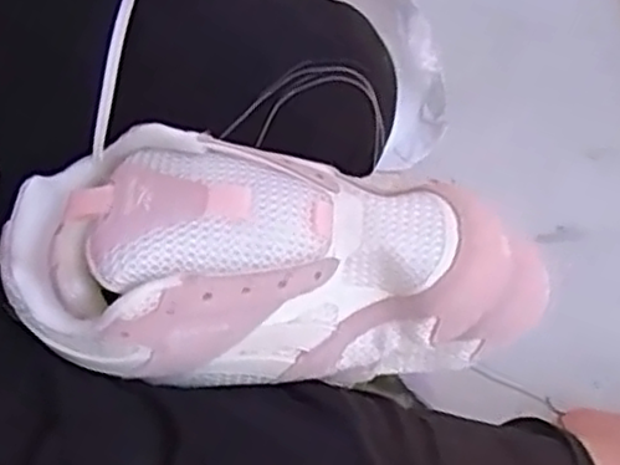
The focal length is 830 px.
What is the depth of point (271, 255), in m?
0.33
